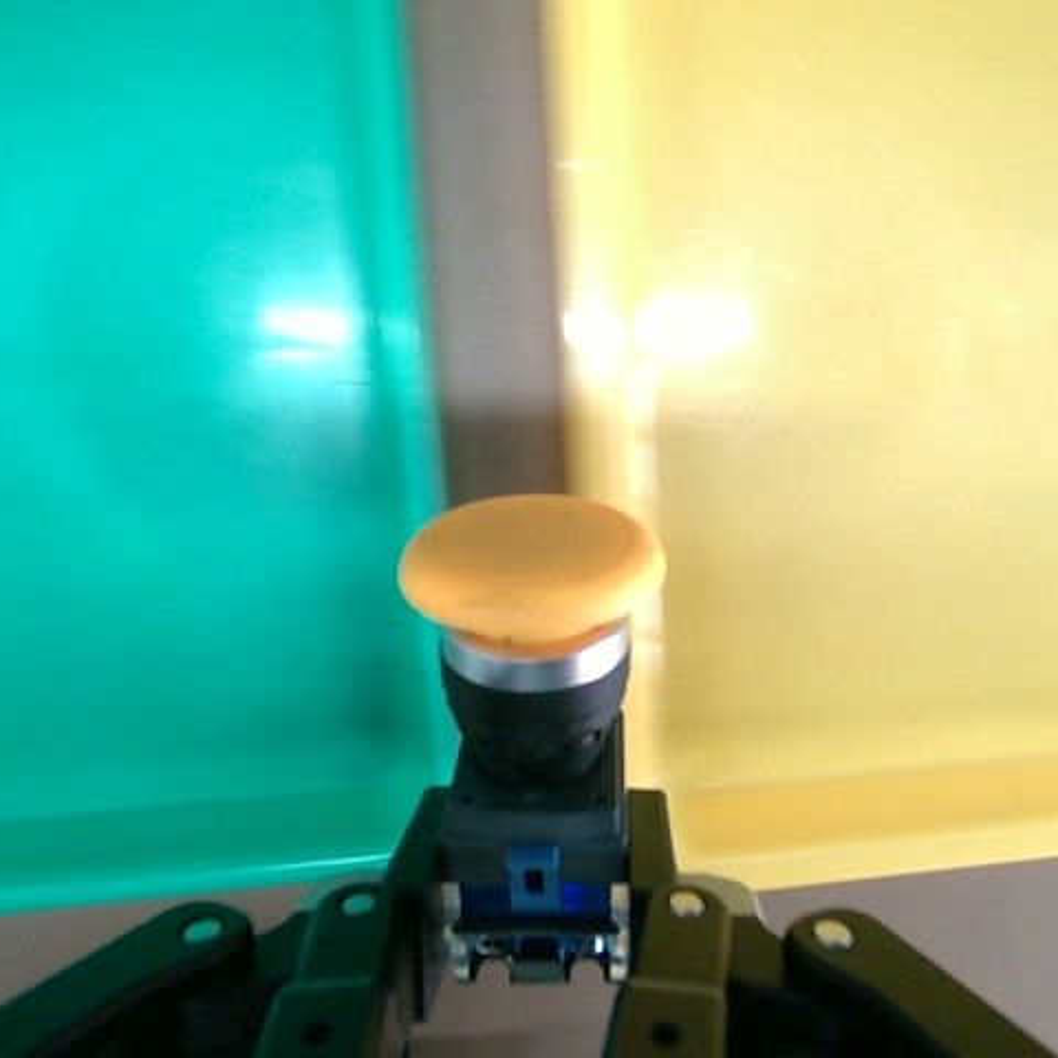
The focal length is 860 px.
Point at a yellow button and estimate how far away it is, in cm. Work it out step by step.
Location: (519, 571)
Edge pixels: (399, 579), (663, 559)
Apparent size = √((663 − 399)² + (579 − 559)²) = 265 px
Real size ≈ 4.1 cm
Depth = focal length × real size ÷ apparent size = 860 × 4.1 ÷ 265 = 13.3 cm
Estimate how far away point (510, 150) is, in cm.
26.4
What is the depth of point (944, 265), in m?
0.285
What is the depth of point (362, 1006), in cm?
9.0
